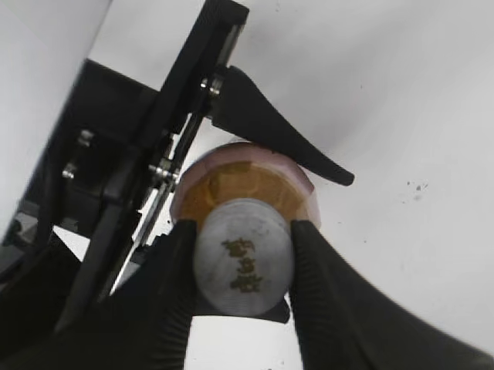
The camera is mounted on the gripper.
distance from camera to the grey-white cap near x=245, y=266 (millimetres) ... 100
